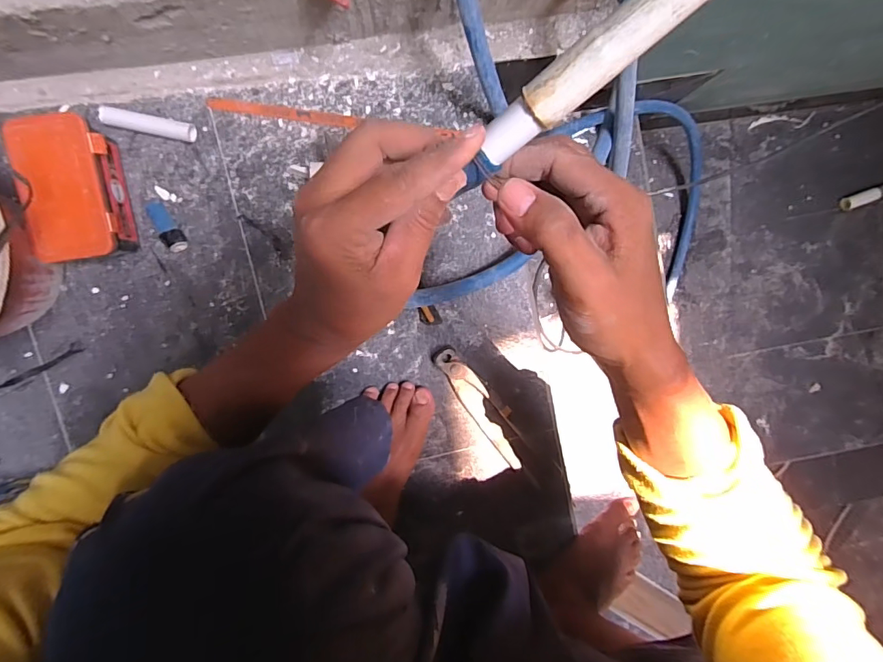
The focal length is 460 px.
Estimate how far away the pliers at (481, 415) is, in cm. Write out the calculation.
Edge pixels: (436, 350), (539, 484)
True span across the view ≈ 21.6 cm
Span in pixels = √((539 - 436)² + (484 - 350)²) = 169 px
Distance = focal length × true span / span in pixels = 460 × 21.6 / 169 = 58.8 cm
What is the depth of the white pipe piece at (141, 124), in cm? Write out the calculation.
Edge pixels: (97, 114), (197, 134)
True span across the view ≈ 11.5 cm
Span in pixels = √((197 - 97)² + (134 - 114)²) = 102 px
Distance = focal length × true span / span in pixels = 460 × 11.5 / 102 = 51.9 cm
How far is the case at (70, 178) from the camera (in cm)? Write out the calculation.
Edge pixels: (52, 112), (87, 259)
True span across the view ≈ 16.4 cm
Span in pixels = √((87 - 52)² + (259 - 112)²) = 151 px
Distance = focal length × true span / span in pixels = 460 × 16.4 / 151 = 50.0 cm
